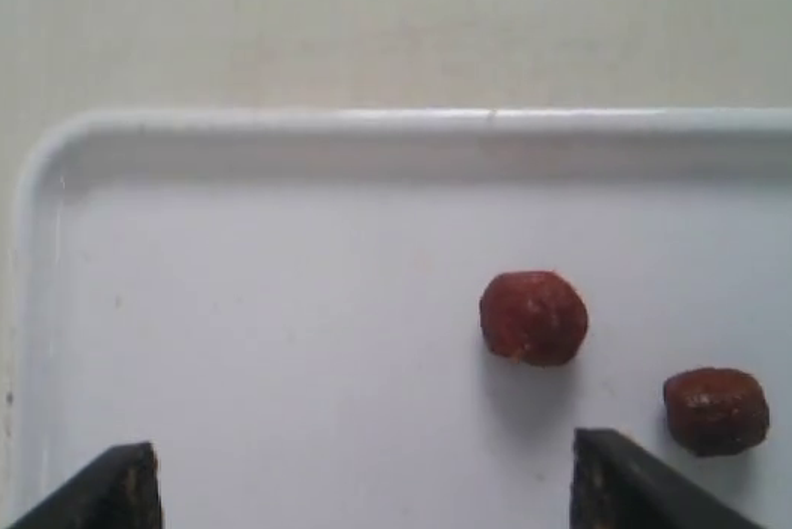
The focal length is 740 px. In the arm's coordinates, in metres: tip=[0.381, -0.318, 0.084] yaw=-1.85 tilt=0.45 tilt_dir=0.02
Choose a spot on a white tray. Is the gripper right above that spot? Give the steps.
White tray: at (249, 288)
Where the gripper would land: (403, 424)
Offset right in the picture: about -0.047 m
Offset up in the picture: about 0.040 m
Picture right, in the arm's axes = (cos(yaw), sin(yaw)) = (cos(-1.85), sin(-1.85)) = (-0.276, -0.961)
Picture up, in the arm's axes = (-sin(yaw), cos(yaw)) = (0.961, -0.276)
Move = offset right * picture right + offset up * picture up = -0.047 * (-0.276, -0.961) + 0.040 * (0.961, -0.276) = (0.051, 0.034) m
New position = tip + move = (0.381, -0.318) + (0.051, 0.034) = (0.432, -0.284) m
Length of the move = sqrt(0.051^2 + 0.034^2) = 0.061 m
Lined up (within 0.02 m)? 0.061 >= 0.02, so no
